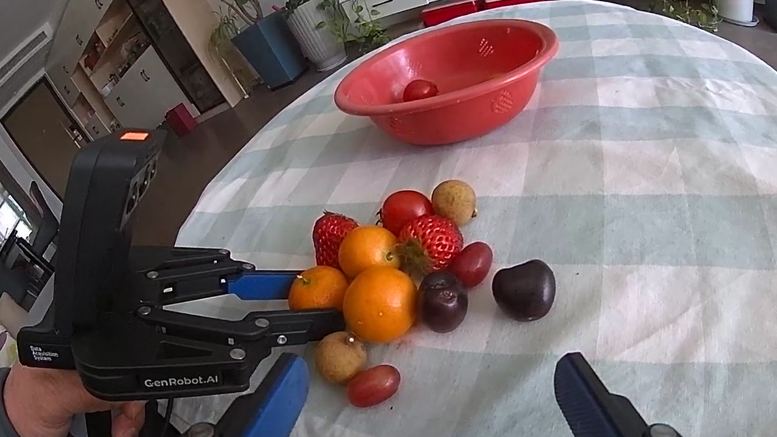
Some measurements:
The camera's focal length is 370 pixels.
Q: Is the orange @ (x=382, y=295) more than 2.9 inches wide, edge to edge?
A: No.
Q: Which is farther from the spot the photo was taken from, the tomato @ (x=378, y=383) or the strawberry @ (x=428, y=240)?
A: The strawberry.
